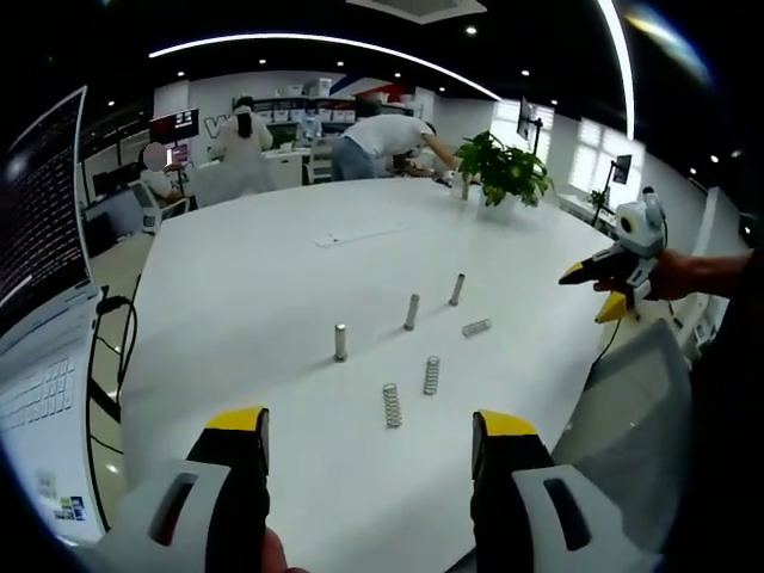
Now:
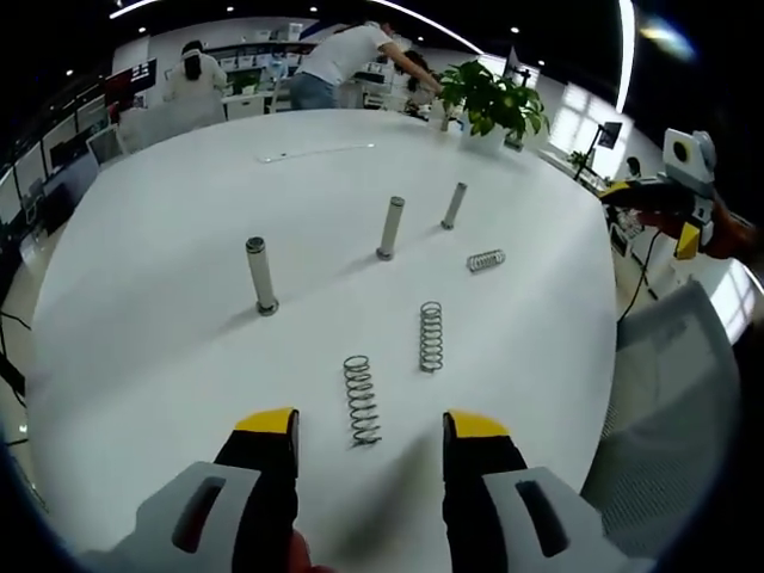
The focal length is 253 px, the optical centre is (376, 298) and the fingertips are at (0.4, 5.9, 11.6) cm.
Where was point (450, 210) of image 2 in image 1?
[454, 292]
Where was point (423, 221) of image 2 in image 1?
[438, 297]
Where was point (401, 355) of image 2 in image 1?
[414, 385]
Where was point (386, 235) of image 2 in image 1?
[409, 316]
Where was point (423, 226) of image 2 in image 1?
[437, 302]
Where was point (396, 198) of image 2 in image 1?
[415, 295]
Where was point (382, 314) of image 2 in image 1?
[404, 364]
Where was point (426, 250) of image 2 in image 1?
[437, 322]
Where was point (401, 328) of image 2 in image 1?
[414, 372]
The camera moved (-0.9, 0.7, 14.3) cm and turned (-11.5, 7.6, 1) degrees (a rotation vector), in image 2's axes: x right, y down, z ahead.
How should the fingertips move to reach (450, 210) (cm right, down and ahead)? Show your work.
Same point in image 1: (454, 292)
Lens distortion: too large to triangulate
Estimated depth ≈ 26.9 cm
Right of the camera ≈ 8.6 cm
Down from the camera ≈ -10.0 cm
Offset = (right, down, depth) − fingertips = (8.6, -10.0, 26.9) − (0.4, 5.9, 11.6) = (8.2, -15.9, 15.3) cm
Between the fingers? no
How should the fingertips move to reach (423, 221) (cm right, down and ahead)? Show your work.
Same point in image 1: (438, 297)
Lens distortion: too large to triangulate
Estimated depth ≈ 28.5 cm
Right of the camera ≈ 5.6 cm
Down from the camera ≈ -9.1 cm
Offset = (right, down, depth) − fingertips = (5.6, -9.1, 28.5) − (0.4, 5.9, 11.6) = (5.2, -15.0, 16.9) cm
Between the fingers? no
